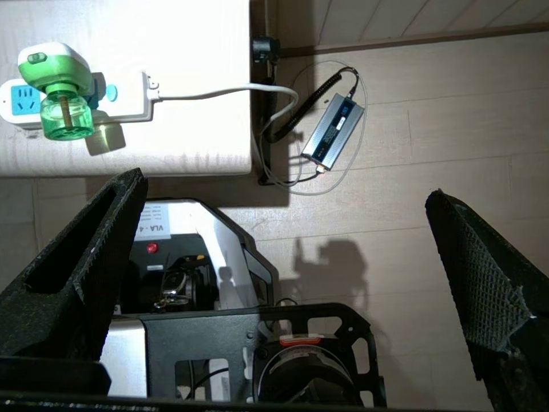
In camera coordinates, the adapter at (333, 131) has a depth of 110.8 centimeters.
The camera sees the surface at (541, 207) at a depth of 111.5 centimeters.
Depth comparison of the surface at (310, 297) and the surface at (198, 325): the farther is the surface at (310, 297).
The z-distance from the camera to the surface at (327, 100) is 114.6 centimeters.
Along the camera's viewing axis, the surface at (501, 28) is 107.3 centimeters out.
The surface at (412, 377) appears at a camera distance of 112.3 centimeters.
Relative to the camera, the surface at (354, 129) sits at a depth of 116.4 centimeters.
